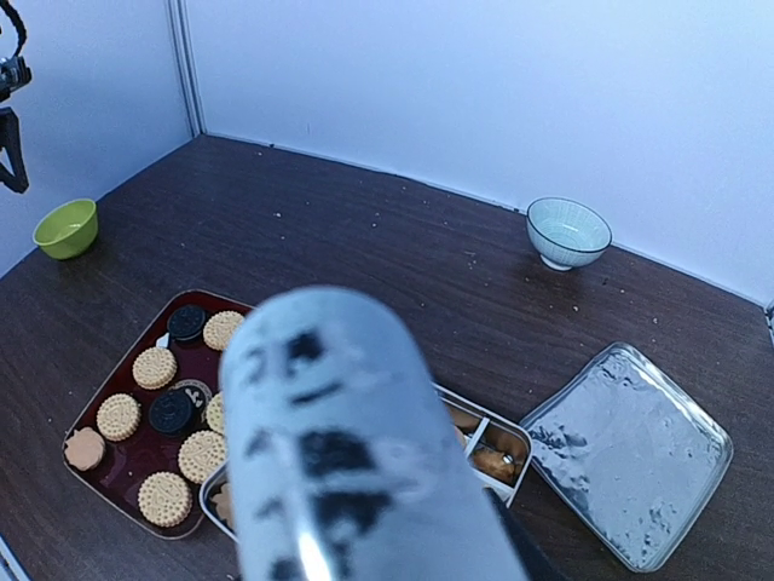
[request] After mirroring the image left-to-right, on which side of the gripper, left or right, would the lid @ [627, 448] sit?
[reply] Left
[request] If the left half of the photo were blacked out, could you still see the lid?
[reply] Yes
